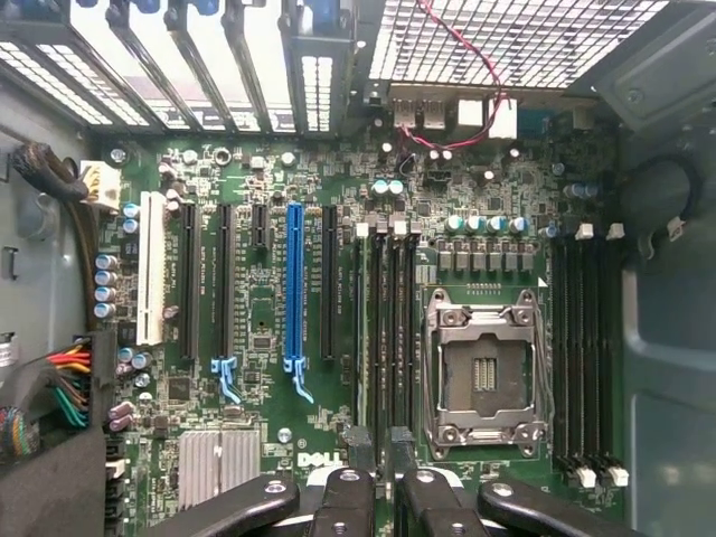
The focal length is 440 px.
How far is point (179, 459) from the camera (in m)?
0.259
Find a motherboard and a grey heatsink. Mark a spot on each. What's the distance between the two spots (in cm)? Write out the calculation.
Motherboard: at (304, 291), depth ≈ 26.9 cm
Grey heatsink: at (217, 459), depth ≈ 25.4 cm
Offset across the image ≈ 10.9 cm
Depth offset = 26.9 − 25.4 = 1.5 cm
Total distance = √(offset across the image² + depth offset²) = √(10.9² + 1.5²) = 11.0 cm
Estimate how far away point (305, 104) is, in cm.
22.5
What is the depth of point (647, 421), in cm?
26.3
